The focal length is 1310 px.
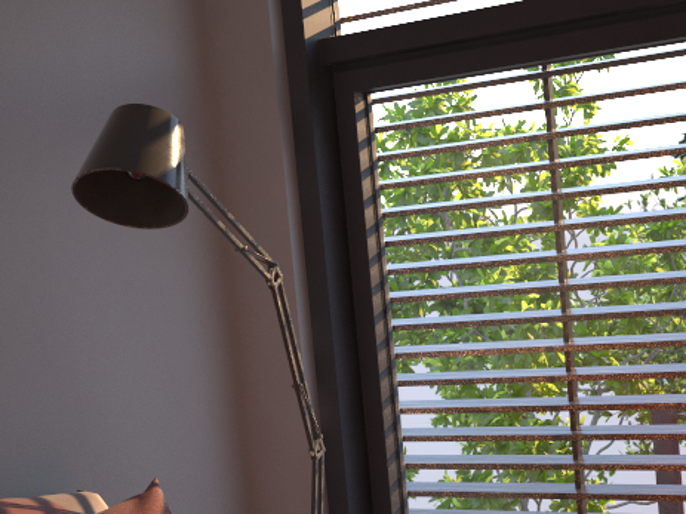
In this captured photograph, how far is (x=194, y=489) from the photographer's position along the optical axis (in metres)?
3.13

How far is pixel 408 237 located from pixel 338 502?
68 cm

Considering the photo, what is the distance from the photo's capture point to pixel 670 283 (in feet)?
9.32

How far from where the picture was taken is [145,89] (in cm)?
311

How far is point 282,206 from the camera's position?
321 cm

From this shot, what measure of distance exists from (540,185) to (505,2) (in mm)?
428

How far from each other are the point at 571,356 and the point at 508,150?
1.64 feet

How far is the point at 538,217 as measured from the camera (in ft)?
9.90

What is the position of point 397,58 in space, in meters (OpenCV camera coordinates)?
(0.13, -0.47, 3.19)

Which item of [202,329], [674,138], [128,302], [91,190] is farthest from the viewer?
[202,329]

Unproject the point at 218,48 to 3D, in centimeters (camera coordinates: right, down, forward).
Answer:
(-30, -51, 330)

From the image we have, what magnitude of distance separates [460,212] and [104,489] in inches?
40.8

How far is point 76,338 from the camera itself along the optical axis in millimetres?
2867

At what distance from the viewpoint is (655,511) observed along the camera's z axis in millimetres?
2879

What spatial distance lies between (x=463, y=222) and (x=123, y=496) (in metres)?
1.01

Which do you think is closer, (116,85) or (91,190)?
(91,190)

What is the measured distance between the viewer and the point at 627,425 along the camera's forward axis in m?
2.91

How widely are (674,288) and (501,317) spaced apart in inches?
17.2

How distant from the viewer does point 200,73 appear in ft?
10.8

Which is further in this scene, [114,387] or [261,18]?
[261,18]

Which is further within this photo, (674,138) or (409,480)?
(409,480)

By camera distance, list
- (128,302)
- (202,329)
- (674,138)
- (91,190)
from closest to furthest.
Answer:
(91,190)
(674,138)
(128,302)
(202,329)

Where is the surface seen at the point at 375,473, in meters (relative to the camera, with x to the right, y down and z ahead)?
(0.08, 0.54, 3.25)
